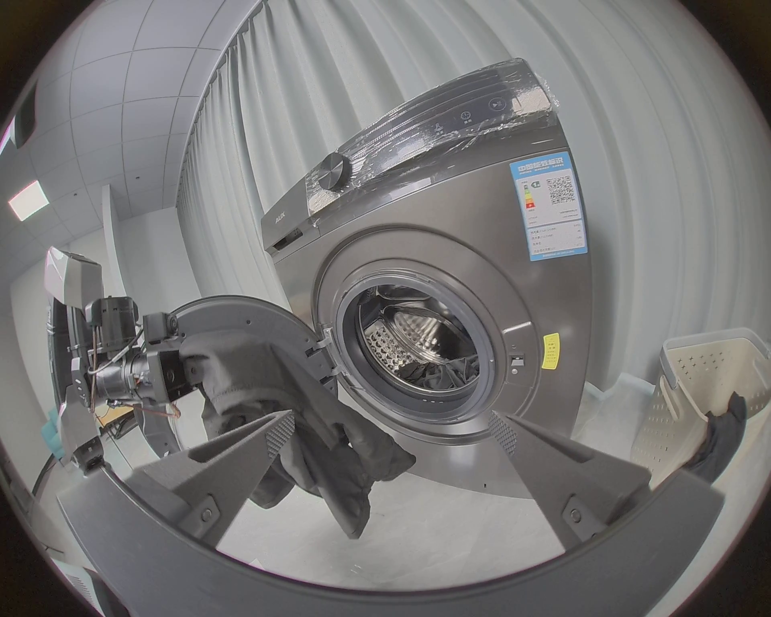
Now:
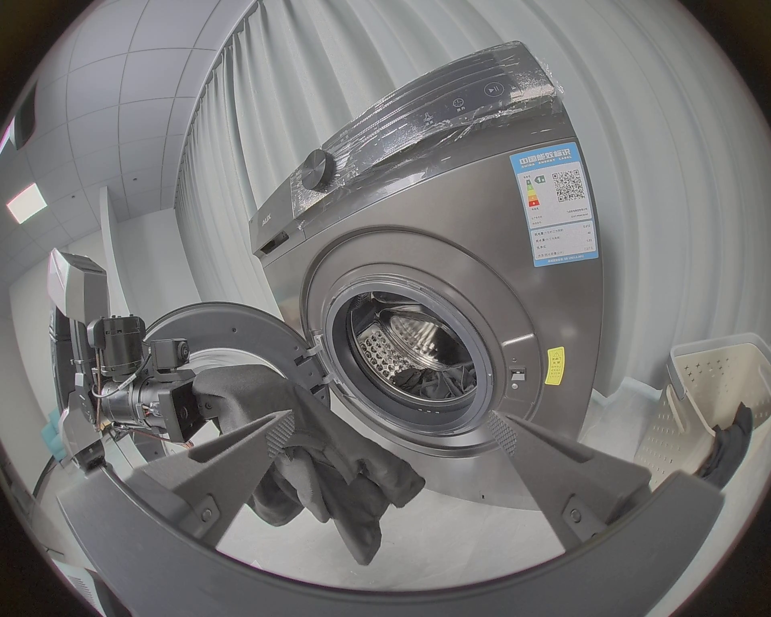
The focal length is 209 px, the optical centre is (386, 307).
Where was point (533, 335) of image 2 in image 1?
[530, 323]
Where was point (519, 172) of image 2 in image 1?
[517, 178]
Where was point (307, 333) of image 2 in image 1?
[317, 327]
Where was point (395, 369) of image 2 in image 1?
[399, 363]
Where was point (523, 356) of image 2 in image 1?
[522, 343]
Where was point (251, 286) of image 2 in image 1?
[254, 282]
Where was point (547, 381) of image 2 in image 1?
[544, 365]
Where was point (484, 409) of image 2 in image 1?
[486, 396]
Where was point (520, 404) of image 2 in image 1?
[520, 388]
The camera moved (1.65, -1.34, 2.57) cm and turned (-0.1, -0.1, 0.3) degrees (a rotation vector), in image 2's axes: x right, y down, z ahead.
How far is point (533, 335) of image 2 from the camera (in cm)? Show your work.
Same point in image 1: (530, 323)
Lens distortion: too large to triangulate
Estimated depth ≈ 20.9 cm
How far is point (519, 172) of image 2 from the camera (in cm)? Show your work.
Same point in image 1: (517, 178)
Lens distortion: too large to triangulate
Estimated depth ≈ 15.2 cm
